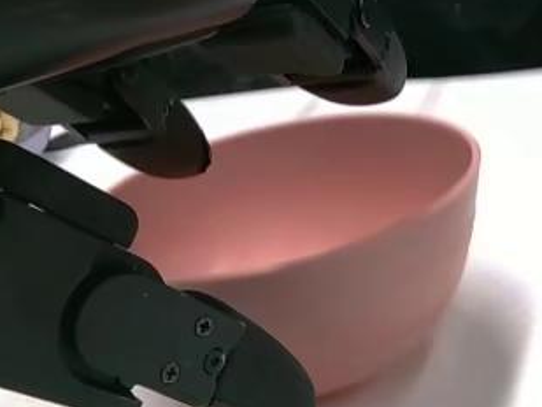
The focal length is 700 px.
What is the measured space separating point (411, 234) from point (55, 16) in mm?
110

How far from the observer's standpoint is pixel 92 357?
9.5 centimetres

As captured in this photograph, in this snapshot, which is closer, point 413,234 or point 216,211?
point 413,234

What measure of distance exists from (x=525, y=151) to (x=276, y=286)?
241mm

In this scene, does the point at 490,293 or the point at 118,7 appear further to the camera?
the point at 490,293

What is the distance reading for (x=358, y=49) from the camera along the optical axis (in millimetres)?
137

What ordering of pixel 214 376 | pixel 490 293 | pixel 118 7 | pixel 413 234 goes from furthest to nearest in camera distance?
pixel 490 293 > pixel 413 234 > pixel 214 376 > pixel 118 7

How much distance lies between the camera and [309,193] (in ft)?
0.860

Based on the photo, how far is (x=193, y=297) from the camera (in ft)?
0.356

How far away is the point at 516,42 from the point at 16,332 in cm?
79.3

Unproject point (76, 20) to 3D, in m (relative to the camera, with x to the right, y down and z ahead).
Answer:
(-0.020, -0.019, 0.072)

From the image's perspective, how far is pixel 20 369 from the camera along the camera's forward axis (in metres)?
0.089

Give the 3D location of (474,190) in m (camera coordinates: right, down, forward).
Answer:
(0.055, -0.004, 0.188)

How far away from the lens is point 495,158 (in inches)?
13.79

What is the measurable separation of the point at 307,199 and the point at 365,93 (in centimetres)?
10.9

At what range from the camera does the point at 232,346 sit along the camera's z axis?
0.114m

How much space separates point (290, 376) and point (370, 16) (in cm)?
7.2

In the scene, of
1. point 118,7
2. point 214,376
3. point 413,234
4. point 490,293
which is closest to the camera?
point 118,7

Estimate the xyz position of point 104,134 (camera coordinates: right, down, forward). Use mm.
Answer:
(-35, -15, 147)

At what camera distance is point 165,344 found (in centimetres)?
10.4

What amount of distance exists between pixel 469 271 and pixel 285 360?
0.477 ft

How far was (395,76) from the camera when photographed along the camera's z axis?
155mm
